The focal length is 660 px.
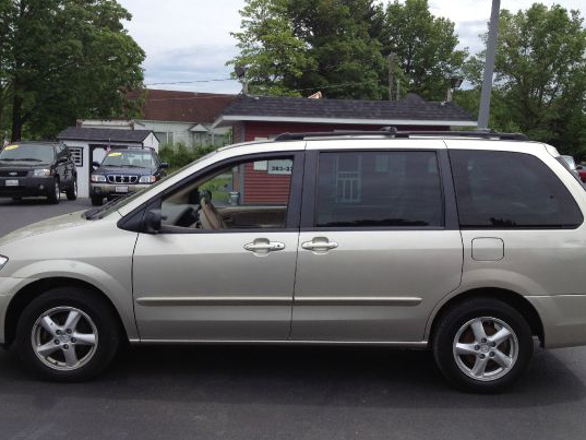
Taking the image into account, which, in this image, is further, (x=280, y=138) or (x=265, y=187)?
(x=265, y=187)

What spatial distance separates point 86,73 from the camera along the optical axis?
36.3m

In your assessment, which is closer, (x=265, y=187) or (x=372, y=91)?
(x=265, y=187)

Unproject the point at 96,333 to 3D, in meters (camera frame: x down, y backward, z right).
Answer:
(0.78, -4.55, -1.35)

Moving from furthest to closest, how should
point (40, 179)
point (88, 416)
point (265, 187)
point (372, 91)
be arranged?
point (372, 91), point (40, 179), point (265, 187), point (88, 416)

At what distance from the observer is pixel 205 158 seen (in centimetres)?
472

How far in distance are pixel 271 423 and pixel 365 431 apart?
58cm

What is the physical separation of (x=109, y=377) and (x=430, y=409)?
7.51ft

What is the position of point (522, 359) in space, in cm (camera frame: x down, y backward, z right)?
(95, -446, 156)

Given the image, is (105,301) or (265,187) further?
(265,187)

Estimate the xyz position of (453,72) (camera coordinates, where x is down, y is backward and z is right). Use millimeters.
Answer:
(-13868, -61341, 15102)

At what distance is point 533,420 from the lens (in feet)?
13.6

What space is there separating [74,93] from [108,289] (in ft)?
112

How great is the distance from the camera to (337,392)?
180 inches

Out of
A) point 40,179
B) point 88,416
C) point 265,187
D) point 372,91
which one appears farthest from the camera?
point 372,91

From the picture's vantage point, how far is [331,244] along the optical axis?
174 inches

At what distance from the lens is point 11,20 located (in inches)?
1354

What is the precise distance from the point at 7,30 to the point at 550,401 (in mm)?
36173

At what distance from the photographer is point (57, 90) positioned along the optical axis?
35.7m

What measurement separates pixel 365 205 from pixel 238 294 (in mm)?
1053

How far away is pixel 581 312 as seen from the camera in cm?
445

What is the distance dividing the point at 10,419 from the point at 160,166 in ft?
54.2

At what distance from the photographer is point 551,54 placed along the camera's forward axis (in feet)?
176
